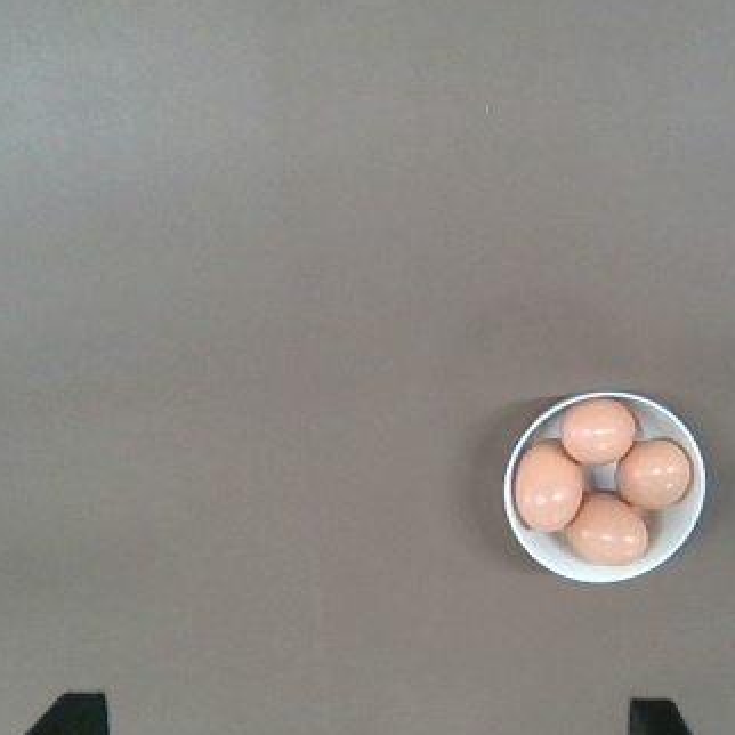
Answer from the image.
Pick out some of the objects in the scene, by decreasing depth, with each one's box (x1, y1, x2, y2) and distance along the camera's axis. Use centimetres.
- white bowl: [504, 390, 705, 584], 52.8 cm
- brown egg: [566, 493, 648, 566], 51.9 cm
- brown egg: [514, 441, 584, 532], 51.6 cm
- brown egg: [616, 438, 694, 509], 51.2 cm
- brown egg: [562, 397, 637, 466], 50.5 cm

